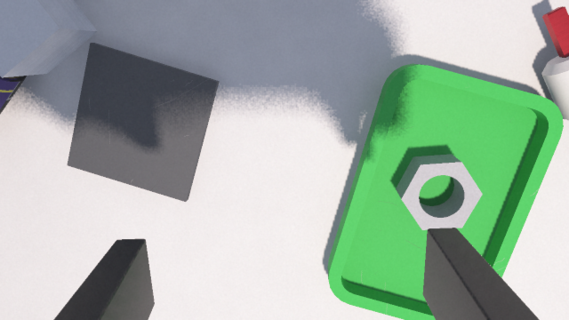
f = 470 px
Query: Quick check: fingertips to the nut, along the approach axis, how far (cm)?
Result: 6.7 cm
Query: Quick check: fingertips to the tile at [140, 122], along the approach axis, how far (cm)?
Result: 8.6 cm
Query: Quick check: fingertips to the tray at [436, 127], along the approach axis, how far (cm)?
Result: 7.7 cm
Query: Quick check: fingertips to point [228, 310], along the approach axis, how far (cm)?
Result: 8.0 cm
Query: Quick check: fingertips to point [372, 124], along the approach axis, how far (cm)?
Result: 8.0 cm
